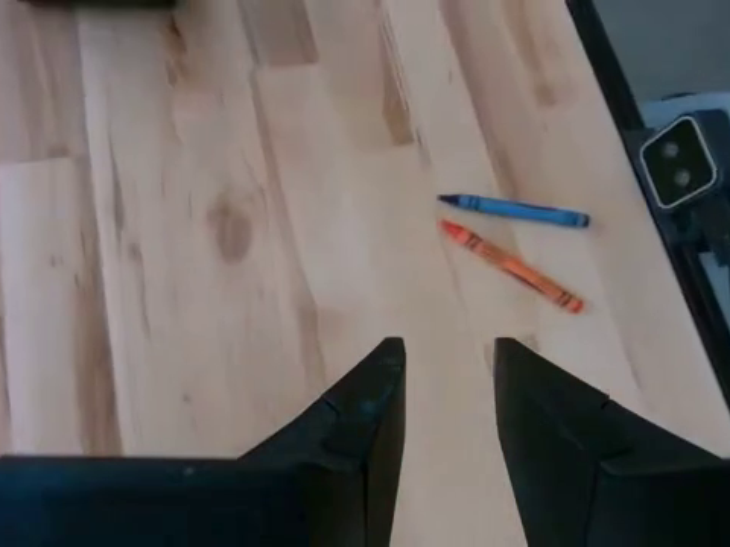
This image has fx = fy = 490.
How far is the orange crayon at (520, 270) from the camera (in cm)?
28.2
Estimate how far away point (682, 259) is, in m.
0.30
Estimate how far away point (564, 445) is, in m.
0.07
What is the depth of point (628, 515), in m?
0.05
